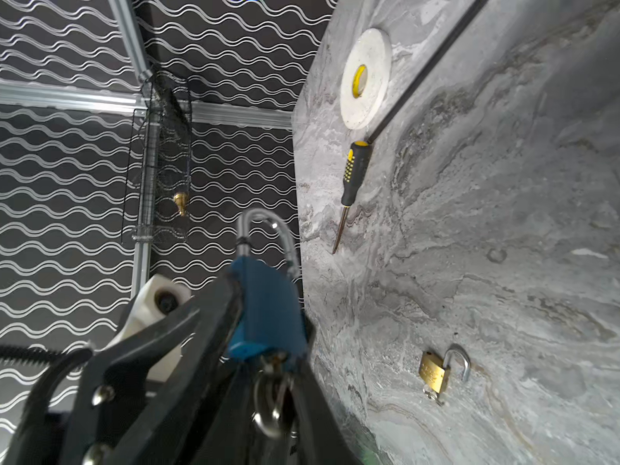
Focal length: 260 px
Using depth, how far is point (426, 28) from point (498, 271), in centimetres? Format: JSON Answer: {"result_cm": 23.3}
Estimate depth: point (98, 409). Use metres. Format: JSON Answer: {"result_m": 0.083}
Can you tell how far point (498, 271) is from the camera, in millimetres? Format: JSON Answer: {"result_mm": 221}
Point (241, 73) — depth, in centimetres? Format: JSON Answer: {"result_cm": 63.8}
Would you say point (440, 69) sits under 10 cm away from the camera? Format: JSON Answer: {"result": false}
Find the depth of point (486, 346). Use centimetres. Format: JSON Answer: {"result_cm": 23.1}
